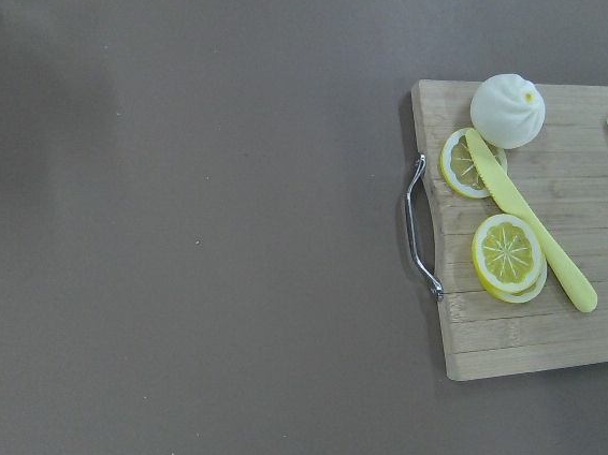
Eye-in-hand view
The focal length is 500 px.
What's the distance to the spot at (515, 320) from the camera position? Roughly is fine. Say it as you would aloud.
thirty-eight centimetres
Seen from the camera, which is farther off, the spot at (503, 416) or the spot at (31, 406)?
the spot at (503, 416)
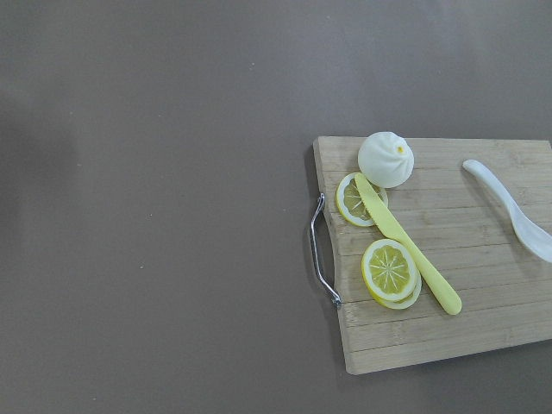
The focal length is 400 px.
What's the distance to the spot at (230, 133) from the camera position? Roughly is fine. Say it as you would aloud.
forty-one centimetres
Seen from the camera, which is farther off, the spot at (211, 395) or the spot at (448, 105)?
the spot at (448, 105)
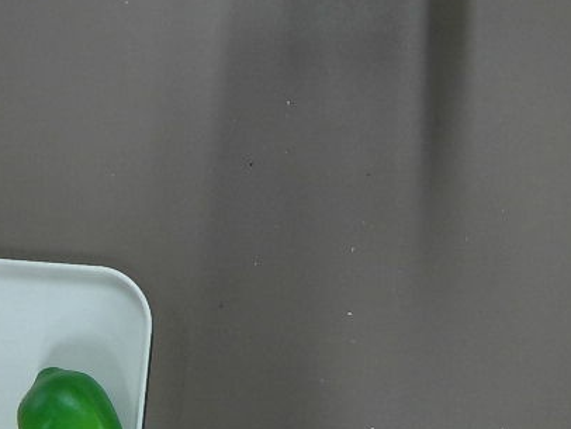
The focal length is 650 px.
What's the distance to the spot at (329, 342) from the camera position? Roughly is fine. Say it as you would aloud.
thirty-eight centimetres
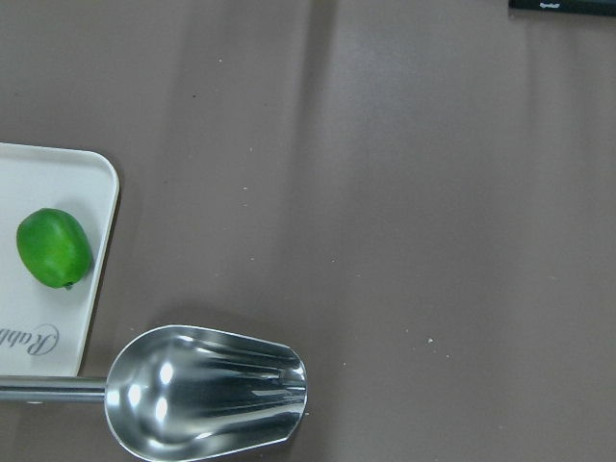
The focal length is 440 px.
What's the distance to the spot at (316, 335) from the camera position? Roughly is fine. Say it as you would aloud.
thirty-seven centimetres
